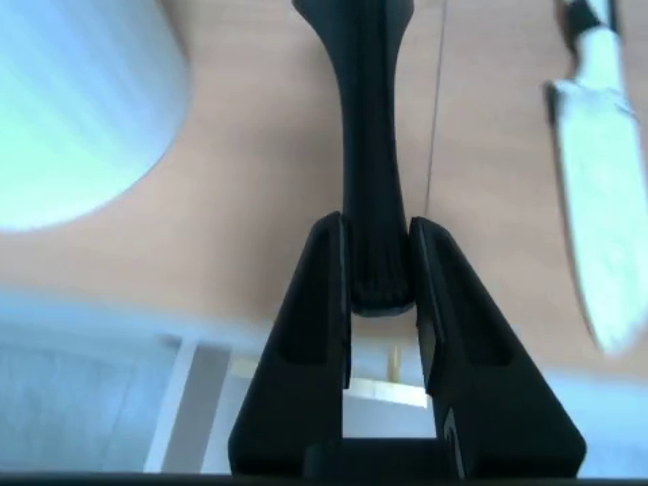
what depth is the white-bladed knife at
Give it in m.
0.234 metres.
